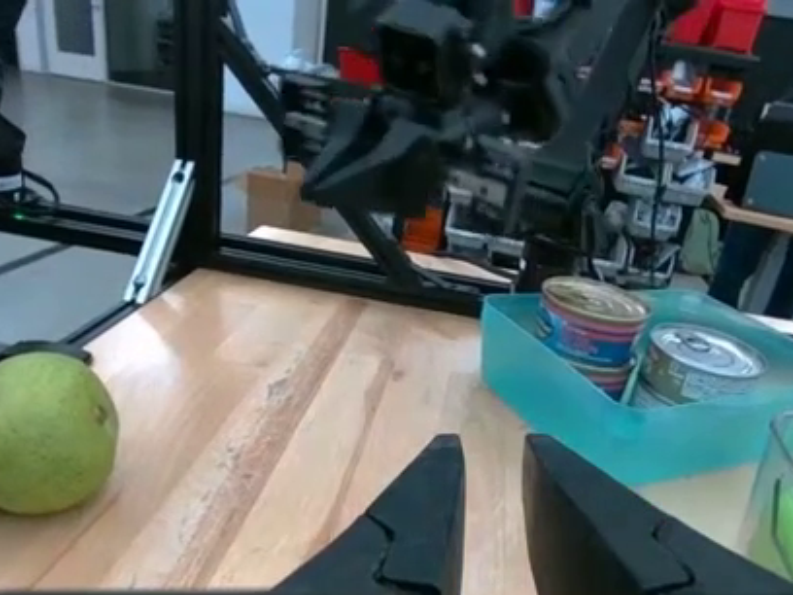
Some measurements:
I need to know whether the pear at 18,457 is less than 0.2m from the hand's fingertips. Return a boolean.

false

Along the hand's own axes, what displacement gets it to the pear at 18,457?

left: 0.199m / down: 0.089m / forward: 0.155m

